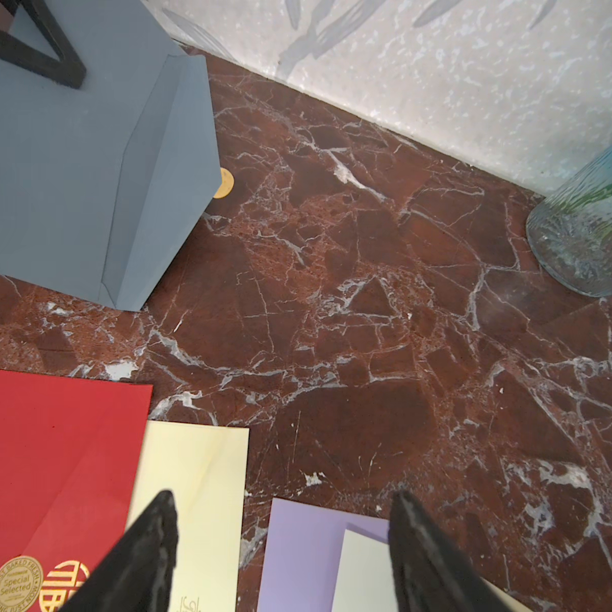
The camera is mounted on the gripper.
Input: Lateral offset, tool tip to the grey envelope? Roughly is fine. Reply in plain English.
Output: It comes to 0.14 m left.
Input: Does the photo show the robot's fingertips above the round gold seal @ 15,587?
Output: Yes.
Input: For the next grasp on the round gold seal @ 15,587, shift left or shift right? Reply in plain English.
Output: Left, judging by the image.
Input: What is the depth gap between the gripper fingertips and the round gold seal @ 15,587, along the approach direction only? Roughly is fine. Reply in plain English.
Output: About 0.04 m along the axis.
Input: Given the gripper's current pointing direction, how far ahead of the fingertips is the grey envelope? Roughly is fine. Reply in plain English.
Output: 0.18 m from the fingertips.
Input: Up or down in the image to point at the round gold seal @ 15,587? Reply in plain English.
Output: Shift down.
